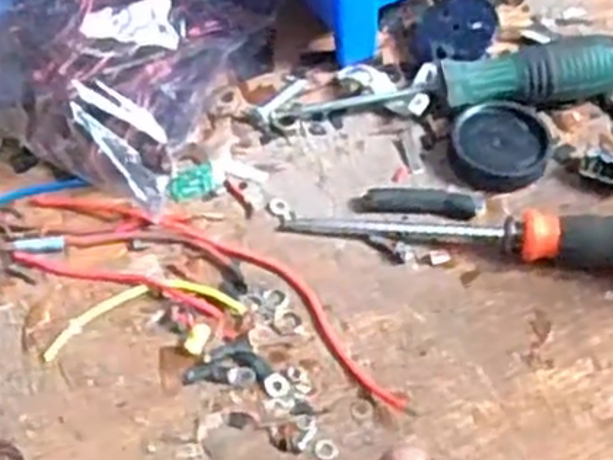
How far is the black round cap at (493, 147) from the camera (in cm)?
48.6
